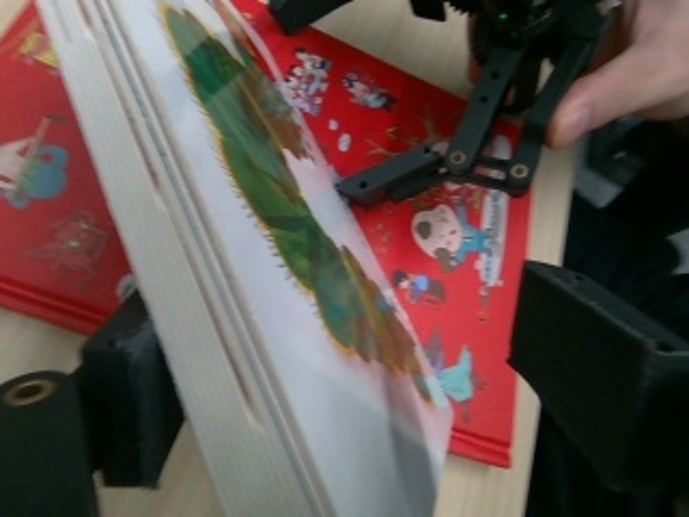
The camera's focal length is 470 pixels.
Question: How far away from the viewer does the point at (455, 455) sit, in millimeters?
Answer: 193 mm.

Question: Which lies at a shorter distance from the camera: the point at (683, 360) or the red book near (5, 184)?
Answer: The point at (683, 360).

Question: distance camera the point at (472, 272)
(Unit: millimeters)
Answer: 215 mm.

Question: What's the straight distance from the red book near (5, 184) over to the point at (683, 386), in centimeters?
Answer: 19.4 cm.

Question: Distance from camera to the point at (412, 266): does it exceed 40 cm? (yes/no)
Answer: No.

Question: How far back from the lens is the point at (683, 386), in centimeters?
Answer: 7.1 cm.

